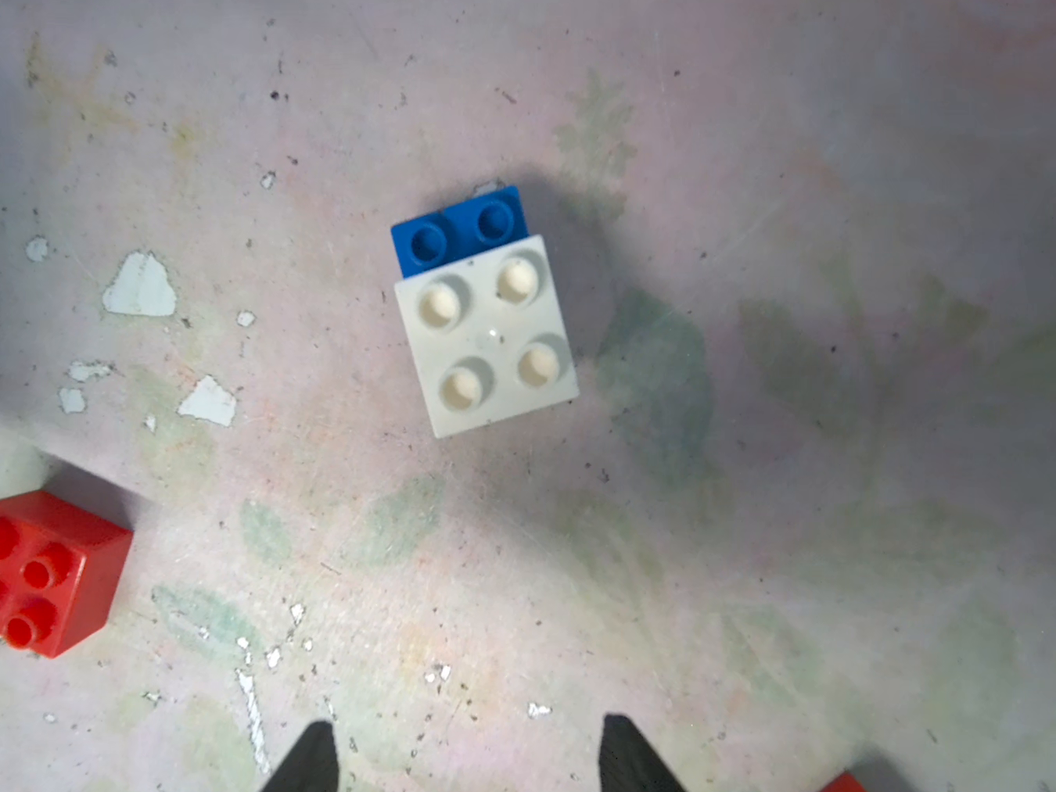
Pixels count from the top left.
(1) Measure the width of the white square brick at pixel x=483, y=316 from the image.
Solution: 1.3 in
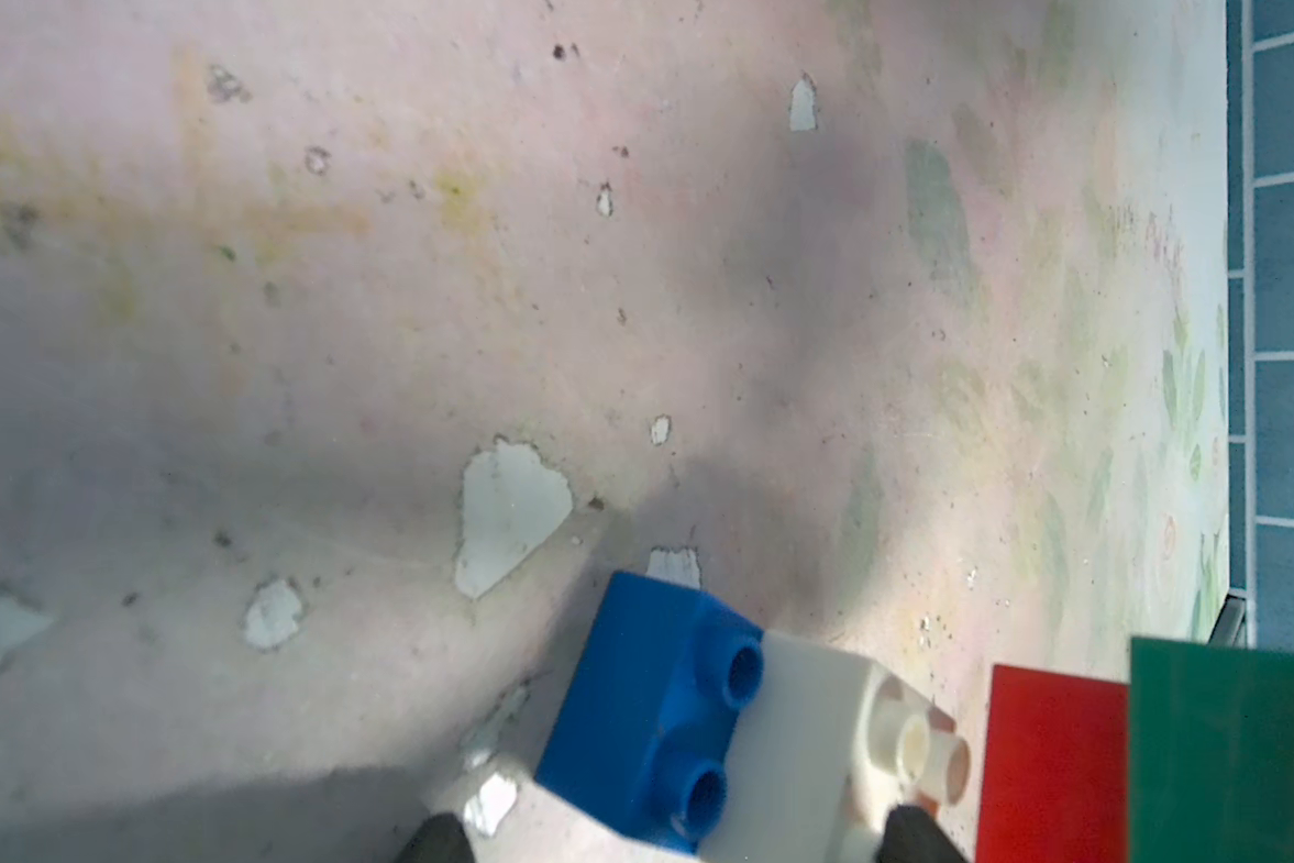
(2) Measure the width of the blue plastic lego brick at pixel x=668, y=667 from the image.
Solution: 0.9 in
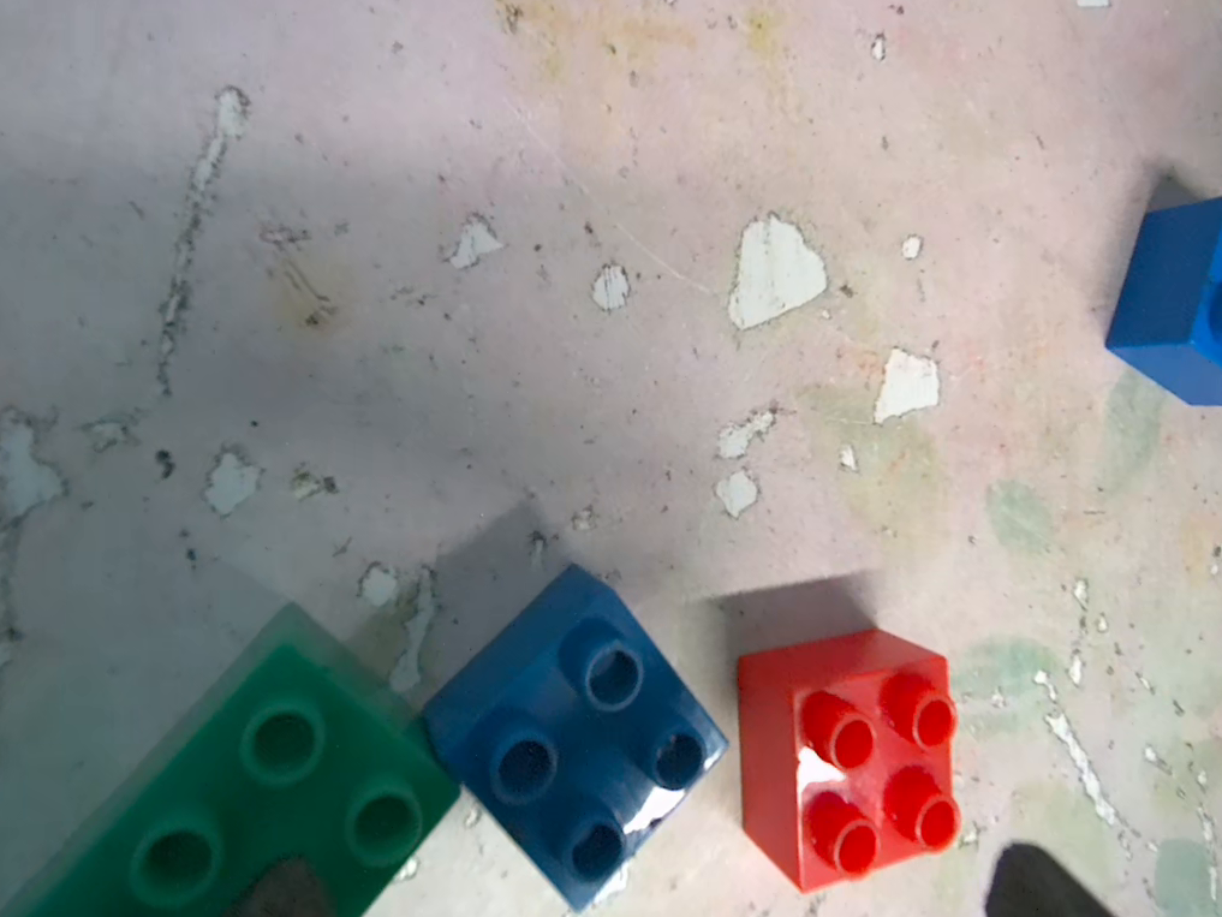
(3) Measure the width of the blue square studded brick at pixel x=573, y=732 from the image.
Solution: 1.4 in
